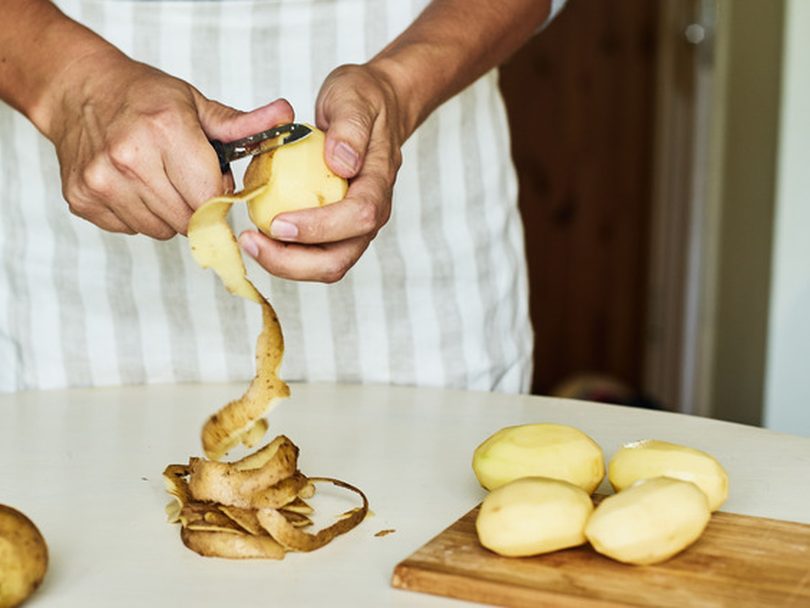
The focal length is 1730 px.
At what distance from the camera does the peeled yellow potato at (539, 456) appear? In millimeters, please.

1066 millimeters

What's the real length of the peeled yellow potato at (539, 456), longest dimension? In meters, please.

0.081 meters

